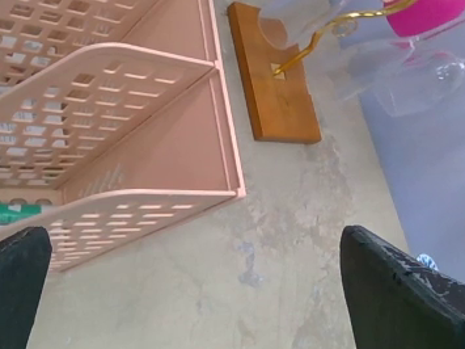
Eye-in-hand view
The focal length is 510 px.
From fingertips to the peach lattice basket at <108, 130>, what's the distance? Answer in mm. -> About 244 mm.
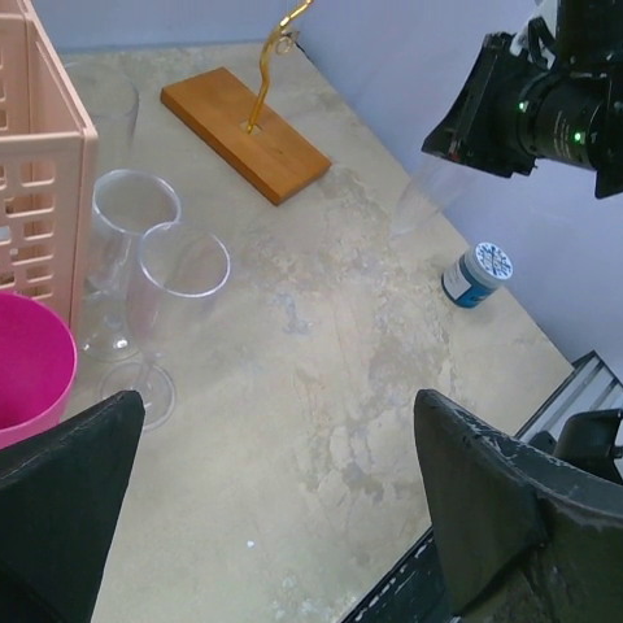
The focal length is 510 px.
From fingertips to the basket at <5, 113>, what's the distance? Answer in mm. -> About 253 mm.
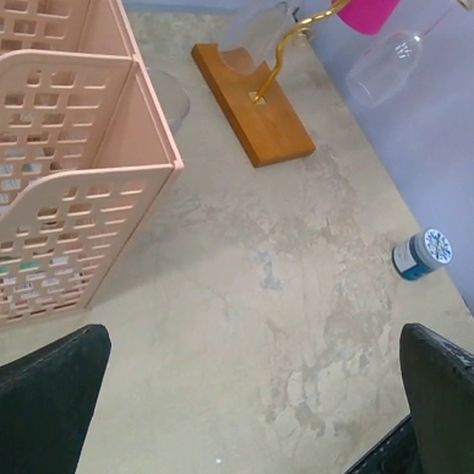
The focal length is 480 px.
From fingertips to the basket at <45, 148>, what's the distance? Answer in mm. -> About 285 mm.
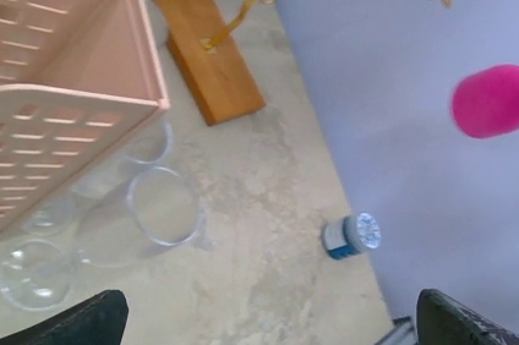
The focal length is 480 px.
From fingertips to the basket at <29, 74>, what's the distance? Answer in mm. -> About 275 mm.
